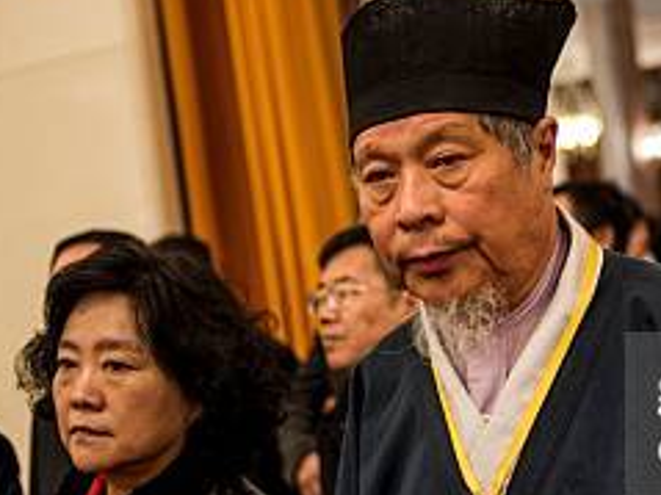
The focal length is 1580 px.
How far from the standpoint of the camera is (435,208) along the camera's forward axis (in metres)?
1.49

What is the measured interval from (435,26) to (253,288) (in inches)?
129

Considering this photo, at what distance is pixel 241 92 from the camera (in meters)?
4.68

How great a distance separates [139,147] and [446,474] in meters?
3.15

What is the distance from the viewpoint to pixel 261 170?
470cm

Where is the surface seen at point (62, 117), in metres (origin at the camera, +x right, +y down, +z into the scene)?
(-0.78, -0.38, 4.70)

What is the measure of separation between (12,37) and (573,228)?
3.42 metres

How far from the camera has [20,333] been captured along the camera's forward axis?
4.69m

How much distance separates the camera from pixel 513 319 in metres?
1.56

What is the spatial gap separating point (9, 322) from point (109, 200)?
0.47 meters

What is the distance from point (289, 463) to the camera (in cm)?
366

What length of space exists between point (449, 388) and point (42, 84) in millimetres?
3342

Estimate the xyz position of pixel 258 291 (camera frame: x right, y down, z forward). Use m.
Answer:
(-0.21, 0.13, 4.76)

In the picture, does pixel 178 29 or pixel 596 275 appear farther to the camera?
pixel 178 29

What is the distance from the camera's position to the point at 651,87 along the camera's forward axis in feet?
58.4

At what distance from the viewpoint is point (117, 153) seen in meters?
4.63

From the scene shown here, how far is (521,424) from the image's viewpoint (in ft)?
4.90

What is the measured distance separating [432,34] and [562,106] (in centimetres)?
1309

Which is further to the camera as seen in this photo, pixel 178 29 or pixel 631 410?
pixel 178 29

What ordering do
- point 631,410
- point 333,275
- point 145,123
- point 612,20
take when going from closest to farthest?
1. point 631,410
2. point 333,275
3. point 145,123
4. point 612,20

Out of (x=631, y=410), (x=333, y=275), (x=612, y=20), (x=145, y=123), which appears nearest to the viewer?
(x=631, y=410)

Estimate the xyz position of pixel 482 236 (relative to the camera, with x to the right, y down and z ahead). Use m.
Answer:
(0.14, -0.01, 1.49)

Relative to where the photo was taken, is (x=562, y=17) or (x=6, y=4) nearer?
(x=562, y=17)
